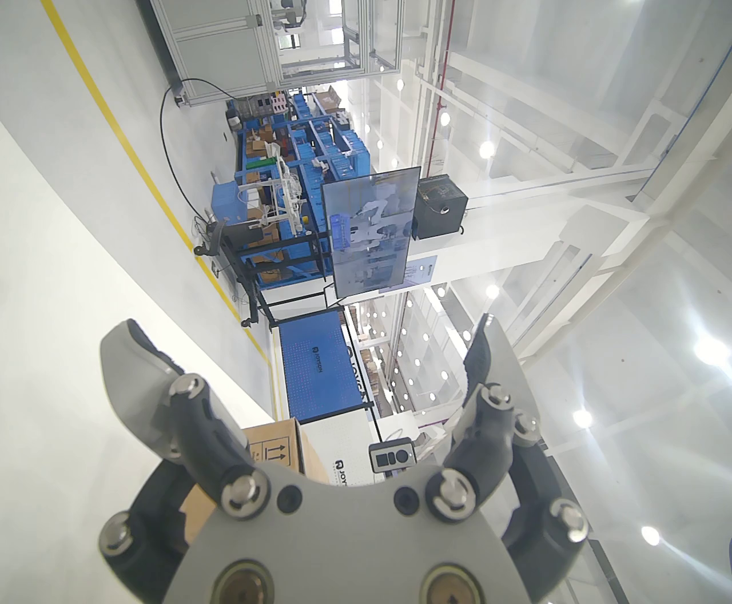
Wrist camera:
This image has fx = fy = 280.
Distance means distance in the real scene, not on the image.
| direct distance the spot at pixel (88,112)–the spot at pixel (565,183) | 511cm |
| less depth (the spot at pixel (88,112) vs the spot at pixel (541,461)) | The spot at pixel (541,461) |
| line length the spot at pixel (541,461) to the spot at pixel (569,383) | 623cm |
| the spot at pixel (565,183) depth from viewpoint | 377cm |
